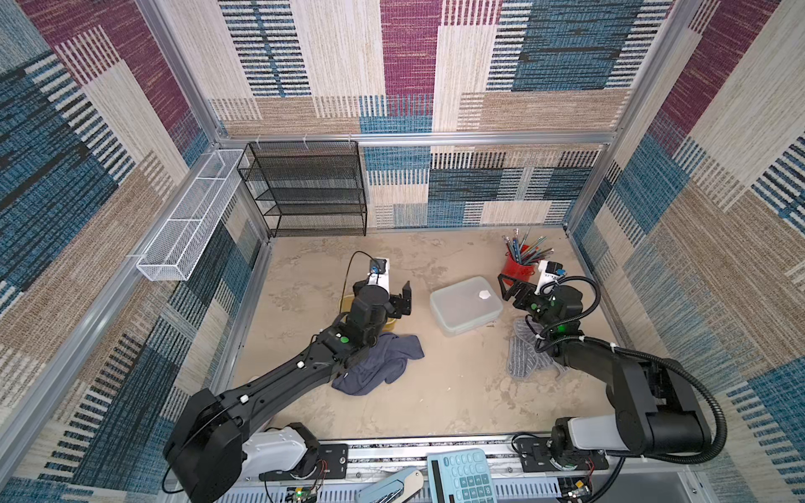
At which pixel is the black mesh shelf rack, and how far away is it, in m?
(296, 188), 1.113 m
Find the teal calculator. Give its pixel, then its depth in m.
(452, 473), 0.715 m
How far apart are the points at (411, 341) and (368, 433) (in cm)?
24.8
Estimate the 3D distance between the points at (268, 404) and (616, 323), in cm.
103.6
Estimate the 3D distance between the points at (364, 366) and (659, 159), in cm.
94.2
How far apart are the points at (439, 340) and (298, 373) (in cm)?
52.2
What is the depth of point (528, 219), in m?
1.248
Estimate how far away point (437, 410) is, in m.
0.822
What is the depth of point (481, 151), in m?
1.029
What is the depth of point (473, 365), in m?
0.891
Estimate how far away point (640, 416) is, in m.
0.440
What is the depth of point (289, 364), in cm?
51.8
